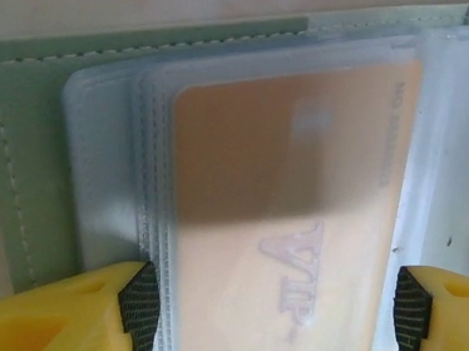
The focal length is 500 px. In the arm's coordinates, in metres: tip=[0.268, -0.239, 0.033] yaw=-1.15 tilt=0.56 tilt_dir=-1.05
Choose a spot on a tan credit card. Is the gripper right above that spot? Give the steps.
Tan credit card: at (290, 162)
Spot straight below the gripper: (248, 254)
Offset right in the image ≈ 0.010 m
Offset up in the image ≈ 0.018 m
Image right, in the arm's axes = (cos(yaw), sin(yaw)) = (cos(-1.15), sin(-1.15)) = (0.408, -0.913)
Image up, in the arm's axes = (-sin(yaw), cos(yaw)) = (0.913, 0.408)
Move = offset right · image right + offset up · image up = 0.010 · (0.408, -0.913) + 0.018 · (0.913, 0.408) = (0.021, -0.002) m
Goal = tip + move = (0.268, -0.239) + (0.021, -0.002) = (0.289, -0.241) m
Distance to move = √(0.021² + (-0.002)²) = 0.021 m
Lined up (within 0.02 m)? 0.021 ≥ 0.02, so no
